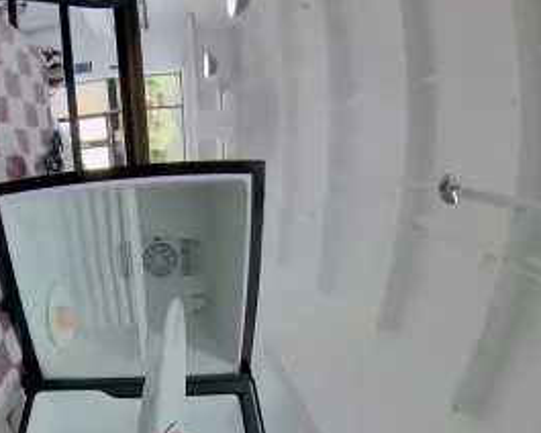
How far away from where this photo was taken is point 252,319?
1.799 feet

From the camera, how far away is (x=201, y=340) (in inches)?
25.33

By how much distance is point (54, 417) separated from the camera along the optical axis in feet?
1.153

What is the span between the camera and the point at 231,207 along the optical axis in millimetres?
602

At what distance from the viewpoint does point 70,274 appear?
0.613 m

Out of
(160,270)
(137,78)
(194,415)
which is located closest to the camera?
(194,415)

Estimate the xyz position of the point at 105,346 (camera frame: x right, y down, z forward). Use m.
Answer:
(-0.359, 0.275, 0.572)

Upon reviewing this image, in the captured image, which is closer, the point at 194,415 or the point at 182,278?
the point at 194,415

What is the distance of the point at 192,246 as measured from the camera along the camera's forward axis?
702mm

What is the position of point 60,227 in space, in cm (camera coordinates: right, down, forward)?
(-45.6, -0.4, 59.6)

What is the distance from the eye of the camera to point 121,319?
666mm

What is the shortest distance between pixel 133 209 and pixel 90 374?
0.370 metres

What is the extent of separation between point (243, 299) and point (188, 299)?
9.28 inches

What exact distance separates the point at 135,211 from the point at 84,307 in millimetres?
273

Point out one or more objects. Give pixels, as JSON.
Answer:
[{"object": "plate", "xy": [160, 407]}]

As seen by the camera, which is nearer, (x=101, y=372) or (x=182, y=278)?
(x=101, y=372)

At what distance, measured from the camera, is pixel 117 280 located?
655mm

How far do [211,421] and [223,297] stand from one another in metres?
0.281
